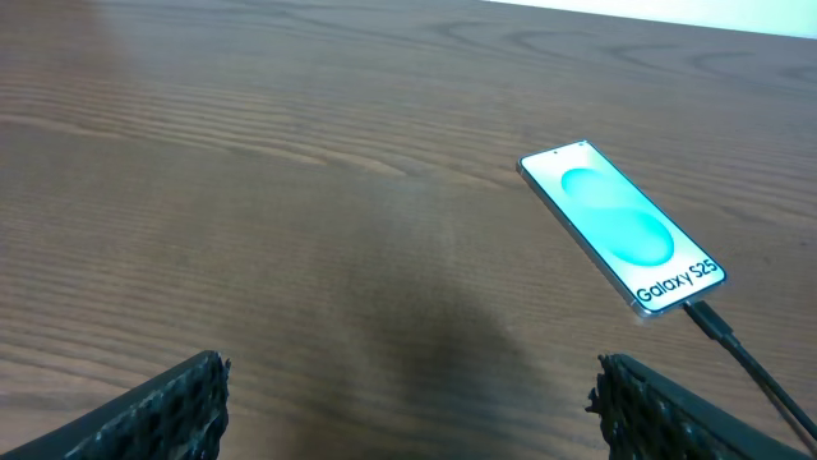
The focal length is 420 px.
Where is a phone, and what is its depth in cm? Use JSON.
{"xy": [659, 268], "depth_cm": 25.9}
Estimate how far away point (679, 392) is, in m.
0.073
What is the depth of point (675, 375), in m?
0.223
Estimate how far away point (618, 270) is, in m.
0.258
